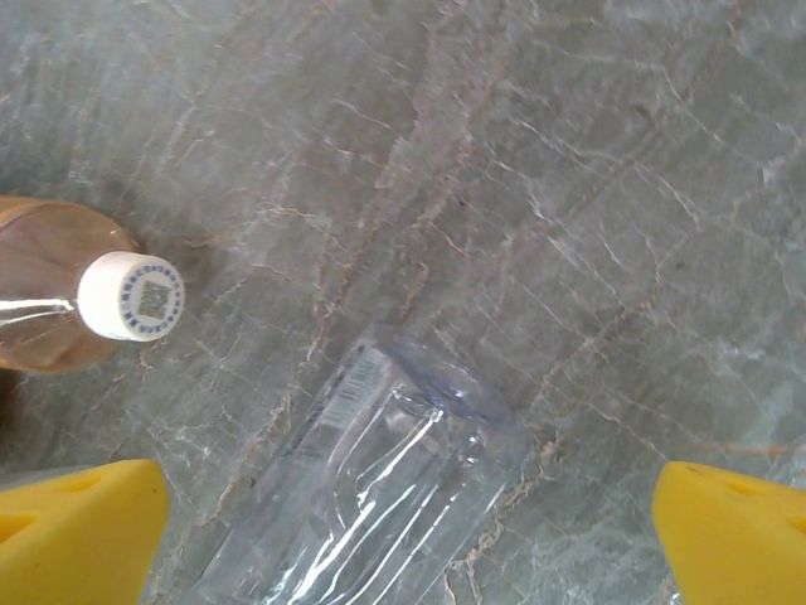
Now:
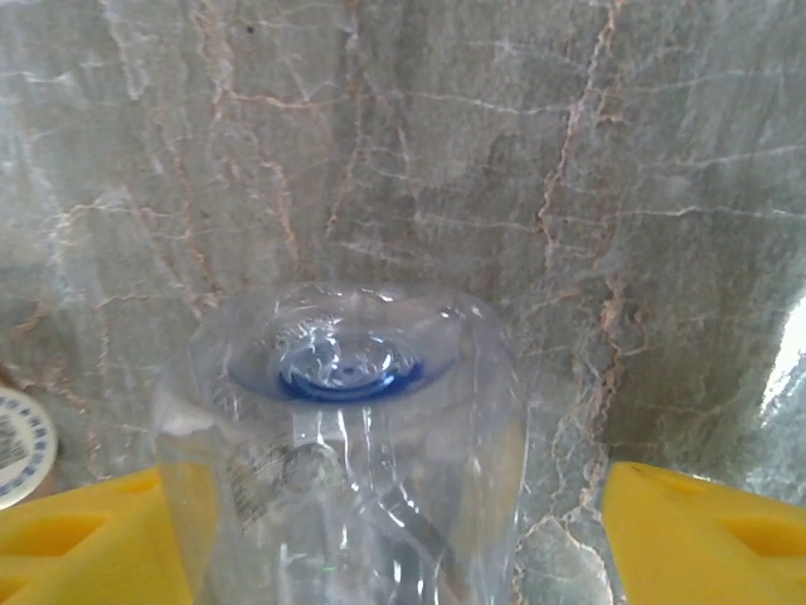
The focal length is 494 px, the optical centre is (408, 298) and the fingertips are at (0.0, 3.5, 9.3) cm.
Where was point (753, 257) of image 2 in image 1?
[631, 461]
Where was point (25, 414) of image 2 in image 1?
[176, 294]
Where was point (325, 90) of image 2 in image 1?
[478, 253]
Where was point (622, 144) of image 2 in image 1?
[600, 369]
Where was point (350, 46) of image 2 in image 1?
[504, 244]
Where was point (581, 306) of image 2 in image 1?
[536, 437]
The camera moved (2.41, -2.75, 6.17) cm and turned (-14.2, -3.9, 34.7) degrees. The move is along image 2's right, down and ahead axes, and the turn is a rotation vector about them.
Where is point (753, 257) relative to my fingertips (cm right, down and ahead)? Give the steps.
Same point in image 1: (631, 461)
Lens distortion: small
With the camera's turn undone = (631, 461) rotated by (14.2, 3.9, -34.7) degrees = (686, 177)
Parallax in y = 177 - 257 = -80 px
Pixels from centre = 177 - 298 = -121 px
Depth = (focal length · move down - pixels from centre · move ahead) / parallax = (494 · (-2.75) - (-121) · 6.17) / (-80) = (-1358.5 - (-746.57)) / (-80) = -611.93 / (-80) = 7.6 cm
Right of the camera = (x - centre x) · depth / focal length = (753 - 408) · 7.6 / 494 = 5.3 cm
Down from the camera = (y - centre y) · depth / focal length = (257 - 298) · 7.6 / 494 = -0.6 cm
Offset = (right, down, depth) - fingertips = (5.3, -0.6, 7.6) - (0.0, 3.5, 9.3) = (5.3, -4.1, -1.7) cm
Between the fingers? no
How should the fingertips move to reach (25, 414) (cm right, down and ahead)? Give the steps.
Same point in image 1: (176, 294)
Lens distortion: small
With the camera's turn undone = (176, 294) rotated by (14.2, 3.9, -34.7) degrees = (217, 300)
Parallax in x = 217 - 25 = 192 px
Pixels from centre = 217 - 408 = -191 px
Depth = (focal length · move right - pixels from centre · move ahead) / parallax = (494 · 2.41 - (-191) · 6.17) / 192 = (1190.54 - (-1178.47)) / 192 = 2369.01 / 192 = 12.3 cm
Right of the camera = (x - centre x) · depth / focal length = (25 - 408) · 12.3 / 494 = -9.5 cm
Down from the camera = (y - centre y) · depth / focal length = (414 - 298) · 12.3 / 494 = 2.9 cm
Offset = (right, down, depth) - fingertips = (-9.5, 2.9, 12.3) - (0.0, 3.5, 9.3) = (-9.5, -0.6, 3.0) cm
Between the fingers? no
